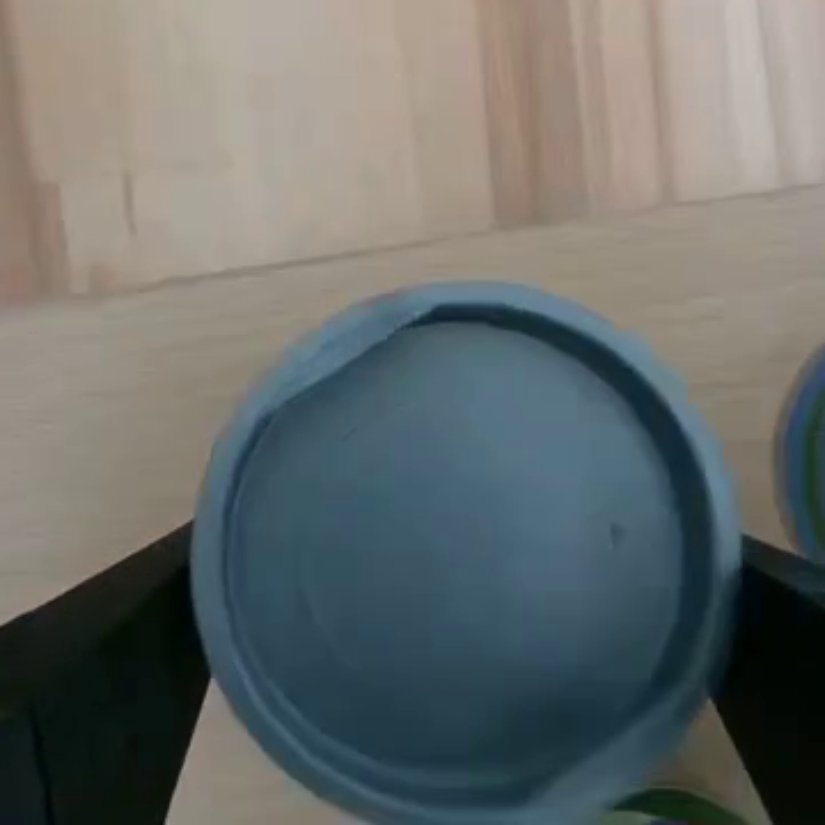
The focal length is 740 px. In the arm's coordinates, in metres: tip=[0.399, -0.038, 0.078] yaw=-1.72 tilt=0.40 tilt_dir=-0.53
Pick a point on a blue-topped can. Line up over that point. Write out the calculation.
Blue-topped can: at (461, 608)
Going straight down, the gripper lands at: (459, 545)
Offset right in the picture ≈ -0.005 m
Offset up in the picture ≈ -0.004 m
Picture right, in the arm's axes = (cos(yaw), sin(yaw)) = (cos(-1.72), sin(-1.72)) = (-0.149, -0.989)
Picture up, in the arm's axes = (-sin(yaw), cos(yaw)) = (0.989, -0.149)
Move = offset right × picture right + offset up × picture up = -0.005 × (-0.149, -0.989) + (-0.004) × (0.989, -0.149) = (-0.003, 0.006) m
New position = tip + move = (0.399, -0.038) + (-0.003, 0.006) = (0.396, -0.032) m
Length of the move = √((-0.003)² + 0.006²) = 0.007 m
Lined up to begin with (within 0.02 m)? 0.007 < 0.02, so yes
